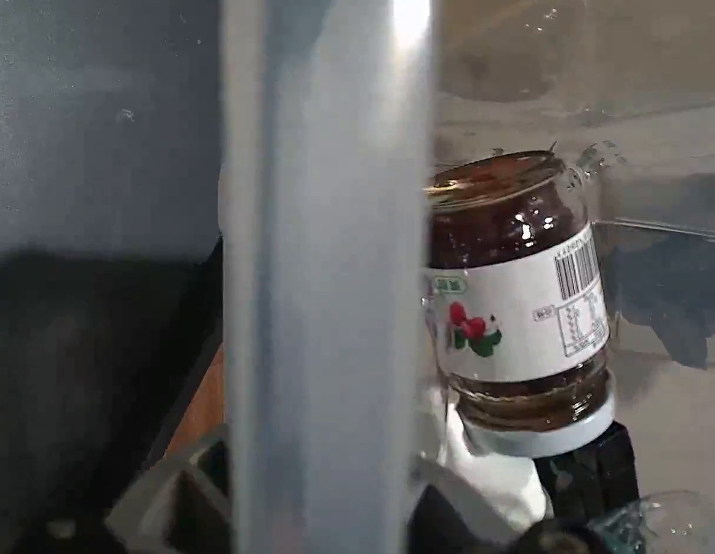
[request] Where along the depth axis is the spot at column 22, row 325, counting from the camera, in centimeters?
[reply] About 33.0 centimeters.
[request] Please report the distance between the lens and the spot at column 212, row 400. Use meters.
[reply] About 0.382 meters.
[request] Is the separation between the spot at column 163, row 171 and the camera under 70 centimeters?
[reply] Yes.
